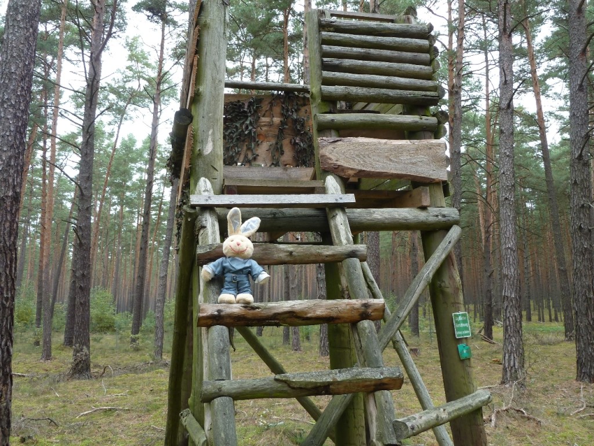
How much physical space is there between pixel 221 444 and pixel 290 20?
57.4 ft

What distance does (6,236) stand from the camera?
468cm

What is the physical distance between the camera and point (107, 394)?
9117 millimetres

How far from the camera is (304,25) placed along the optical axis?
14.6 meters

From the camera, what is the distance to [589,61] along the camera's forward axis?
721 inches

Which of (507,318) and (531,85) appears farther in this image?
(531,85)

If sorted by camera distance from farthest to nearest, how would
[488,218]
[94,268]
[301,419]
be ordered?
1. [94,268]
2. [488,218]
3. [301,419]

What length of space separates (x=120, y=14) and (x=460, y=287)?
16.7m

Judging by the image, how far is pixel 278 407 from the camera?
7.95m

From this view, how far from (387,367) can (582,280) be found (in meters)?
8.90

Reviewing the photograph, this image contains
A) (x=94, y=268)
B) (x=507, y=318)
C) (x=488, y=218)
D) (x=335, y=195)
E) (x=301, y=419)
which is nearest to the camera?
(x=335, y=195)

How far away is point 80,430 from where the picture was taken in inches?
257

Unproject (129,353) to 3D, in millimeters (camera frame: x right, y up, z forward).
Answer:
(-6584, -5124, 16312)

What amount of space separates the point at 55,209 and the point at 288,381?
118 ft

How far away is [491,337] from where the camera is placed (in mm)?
16859

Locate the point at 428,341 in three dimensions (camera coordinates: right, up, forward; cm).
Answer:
(551, -498, 1739)

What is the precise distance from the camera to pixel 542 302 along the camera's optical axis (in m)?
29.9

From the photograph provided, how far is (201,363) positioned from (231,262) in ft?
2.67

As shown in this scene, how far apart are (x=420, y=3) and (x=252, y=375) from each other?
14.2 metres

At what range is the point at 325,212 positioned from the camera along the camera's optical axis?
4.05 m

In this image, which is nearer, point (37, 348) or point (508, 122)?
point (508, 122)

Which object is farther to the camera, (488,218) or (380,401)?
(488,218)

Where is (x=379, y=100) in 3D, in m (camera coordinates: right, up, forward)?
(0.96, 1.42, 4.81)
